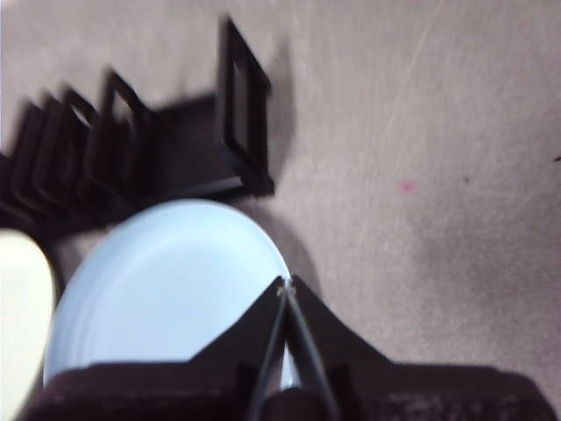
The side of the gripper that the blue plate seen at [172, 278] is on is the left.
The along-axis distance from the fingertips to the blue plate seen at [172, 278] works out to 6.2 in.
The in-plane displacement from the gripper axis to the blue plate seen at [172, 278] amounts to 3.6 in to the left and 3.6 in down.
